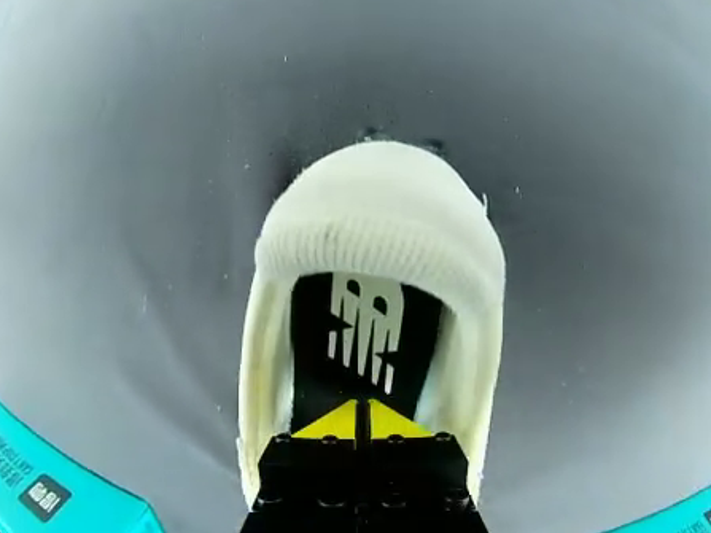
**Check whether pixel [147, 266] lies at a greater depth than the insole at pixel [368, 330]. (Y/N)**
Y

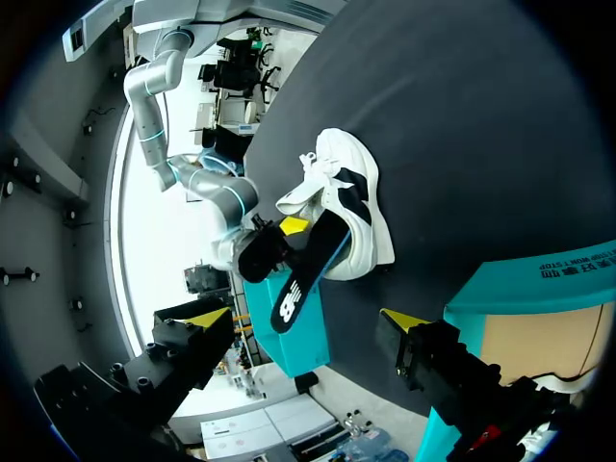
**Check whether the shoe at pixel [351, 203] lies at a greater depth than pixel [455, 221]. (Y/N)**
Y

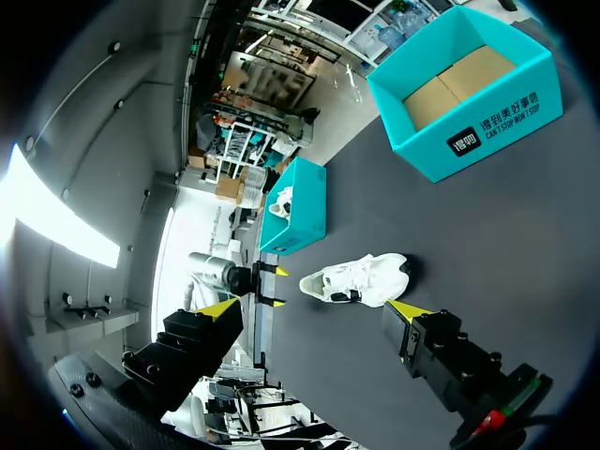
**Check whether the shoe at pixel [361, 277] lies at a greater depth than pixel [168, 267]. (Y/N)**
N

